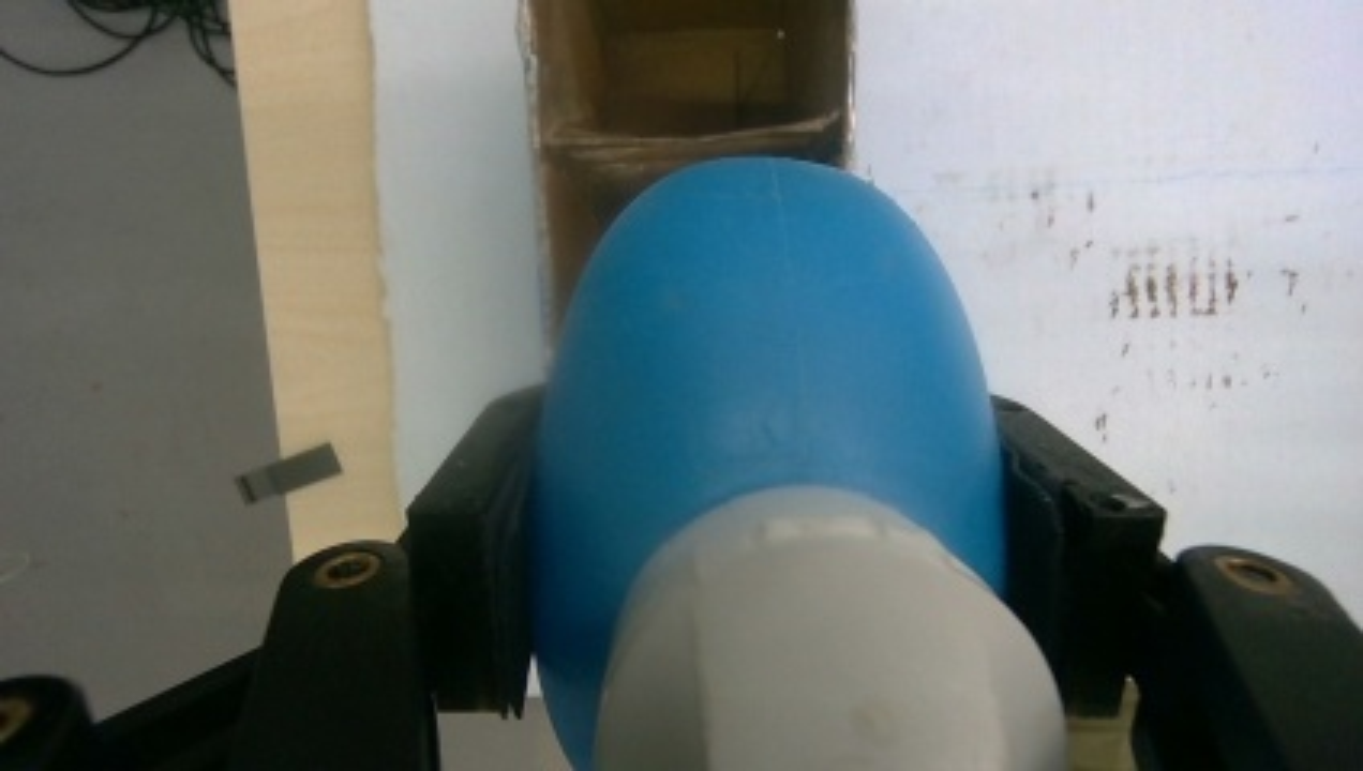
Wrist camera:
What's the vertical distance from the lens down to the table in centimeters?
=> ~40.7 centimeters
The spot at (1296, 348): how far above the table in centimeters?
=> ~0.0 centimeters
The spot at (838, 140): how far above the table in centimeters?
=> ~16.7 centimeters
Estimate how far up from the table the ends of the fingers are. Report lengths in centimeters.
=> ~29.6 centimeters
